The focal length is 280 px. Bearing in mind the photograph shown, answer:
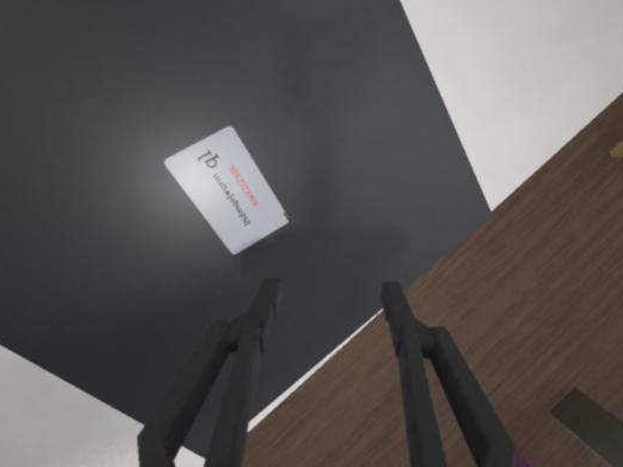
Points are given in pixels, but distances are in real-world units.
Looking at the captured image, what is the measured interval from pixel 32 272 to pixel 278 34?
0.771 feet

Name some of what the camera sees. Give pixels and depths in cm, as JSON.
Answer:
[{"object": "card", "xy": [228, 189], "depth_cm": 21.8}]

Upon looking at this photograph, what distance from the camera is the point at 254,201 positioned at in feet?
0.737

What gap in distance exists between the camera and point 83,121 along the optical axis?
0.186 meters

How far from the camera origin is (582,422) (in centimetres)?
178.9

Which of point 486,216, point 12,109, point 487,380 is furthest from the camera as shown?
point 487,380

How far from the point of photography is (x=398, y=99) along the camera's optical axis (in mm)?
226

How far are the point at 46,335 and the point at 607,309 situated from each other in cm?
272.4

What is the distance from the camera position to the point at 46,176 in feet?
0.629

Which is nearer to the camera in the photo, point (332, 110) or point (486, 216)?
point (332, 110)

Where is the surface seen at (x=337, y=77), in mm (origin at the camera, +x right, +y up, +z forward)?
(21, 122, 210)

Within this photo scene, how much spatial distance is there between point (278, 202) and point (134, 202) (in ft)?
0.330

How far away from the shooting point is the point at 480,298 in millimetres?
1422

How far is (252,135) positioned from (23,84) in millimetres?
131

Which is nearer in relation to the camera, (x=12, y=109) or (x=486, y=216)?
(x=12, y=109)

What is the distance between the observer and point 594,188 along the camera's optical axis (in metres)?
1.392

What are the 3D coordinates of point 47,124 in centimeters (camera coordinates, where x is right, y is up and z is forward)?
(-16.1, 6.8, 18.3)

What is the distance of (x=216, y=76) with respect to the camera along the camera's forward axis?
194 mm
